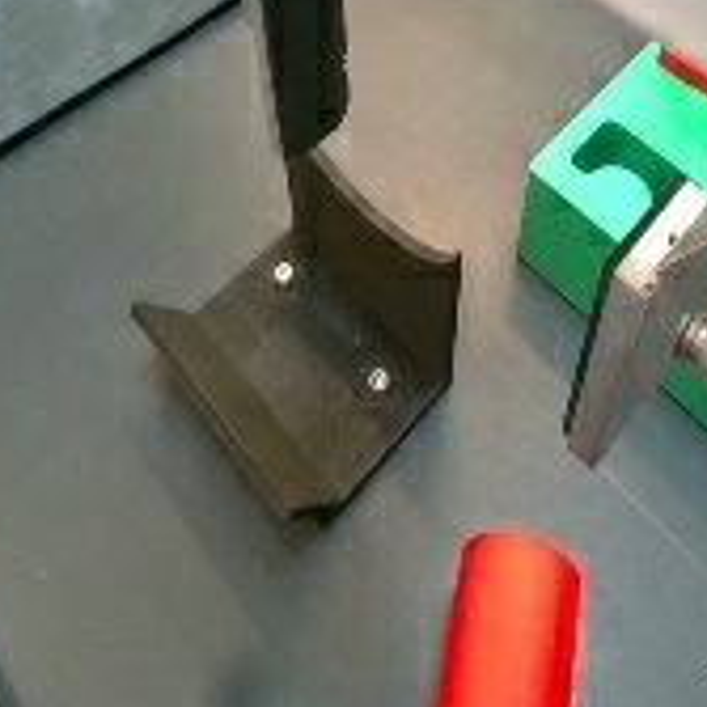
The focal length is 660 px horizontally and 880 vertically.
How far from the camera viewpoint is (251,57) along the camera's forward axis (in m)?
0.474

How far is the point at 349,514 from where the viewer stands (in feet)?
1.027

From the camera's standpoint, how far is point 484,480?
0.316 meters

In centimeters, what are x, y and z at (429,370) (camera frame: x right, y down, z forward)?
(3.9, 0.7, 33.7)

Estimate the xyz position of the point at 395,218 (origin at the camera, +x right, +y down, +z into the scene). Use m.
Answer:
(0.026, -0.061, 0.398)

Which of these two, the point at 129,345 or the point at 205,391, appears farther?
the point at 129,345

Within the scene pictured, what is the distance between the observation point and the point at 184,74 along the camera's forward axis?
46.9 centimetres

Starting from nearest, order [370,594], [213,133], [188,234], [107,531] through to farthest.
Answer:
1. [370,594]
2. [107,531]
3. [188,234]
4. [213,133]

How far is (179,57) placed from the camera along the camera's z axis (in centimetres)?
47.7

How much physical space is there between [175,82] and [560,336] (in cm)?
29.1

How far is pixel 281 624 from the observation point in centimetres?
29.1

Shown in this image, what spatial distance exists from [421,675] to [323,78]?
18.7 cm

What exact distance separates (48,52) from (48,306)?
143 mm

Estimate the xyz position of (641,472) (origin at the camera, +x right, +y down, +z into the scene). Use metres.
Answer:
(0.141, 0.044, 0.312)

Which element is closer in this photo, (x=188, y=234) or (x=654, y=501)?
(x=654, y=501)

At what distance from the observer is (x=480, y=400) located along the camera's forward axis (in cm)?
33.7

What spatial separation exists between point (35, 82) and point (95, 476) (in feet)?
0.723

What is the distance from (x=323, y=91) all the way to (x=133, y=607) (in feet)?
0.652

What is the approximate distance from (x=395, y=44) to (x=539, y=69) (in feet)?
0.336

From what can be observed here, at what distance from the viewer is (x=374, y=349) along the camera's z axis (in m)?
0.346

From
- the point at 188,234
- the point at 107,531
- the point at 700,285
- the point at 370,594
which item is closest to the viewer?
the point at 700,285

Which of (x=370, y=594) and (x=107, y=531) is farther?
(x=107, y=531)

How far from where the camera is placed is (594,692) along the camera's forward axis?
26.8cm
